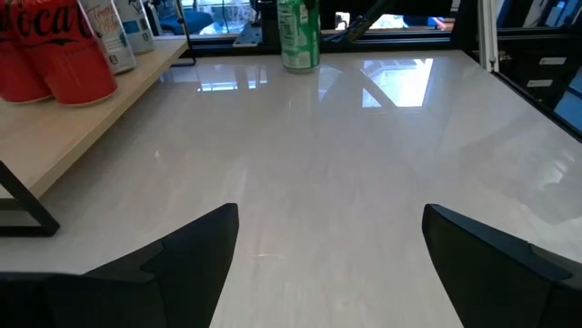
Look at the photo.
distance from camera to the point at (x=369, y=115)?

38.0 cm

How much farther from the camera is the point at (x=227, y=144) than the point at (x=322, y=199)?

7.4 cm

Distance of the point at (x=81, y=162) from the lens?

32.4 cm

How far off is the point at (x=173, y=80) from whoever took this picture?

49.4 cm

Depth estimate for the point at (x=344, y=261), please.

21.8 cm

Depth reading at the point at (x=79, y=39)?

29.3 cm

